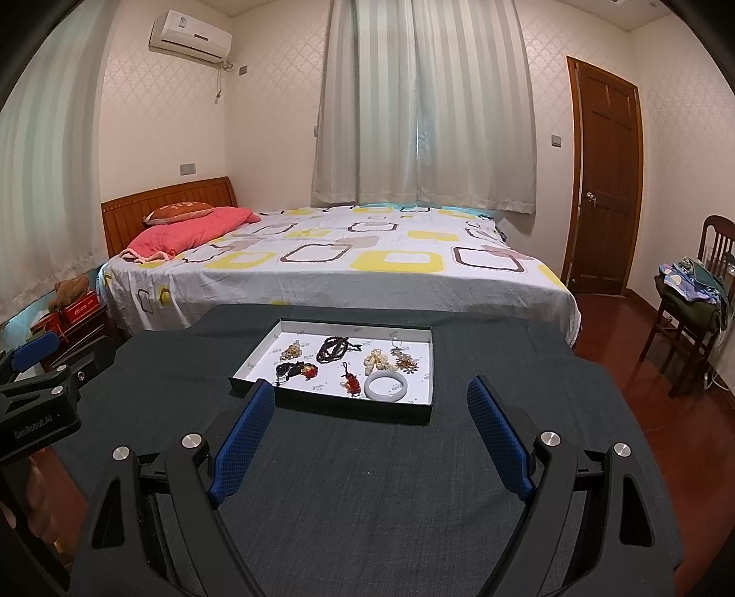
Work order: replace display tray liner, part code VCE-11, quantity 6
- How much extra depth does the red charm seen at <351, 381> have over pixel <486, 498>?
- About 20.1 cm.
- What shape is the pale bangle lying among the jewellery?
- A round ring
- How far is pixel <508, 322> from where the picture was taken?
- About 62.8 cm.
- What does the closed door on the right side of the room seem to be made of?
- It seems to be made of dark brown wood.
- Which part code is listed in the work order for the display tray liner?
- VCE-11
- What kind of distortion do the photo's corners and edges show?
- The view is curved like a fisheye lens, with dark corners.
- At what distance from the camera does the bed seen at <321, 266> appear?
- About 79.3 cm.
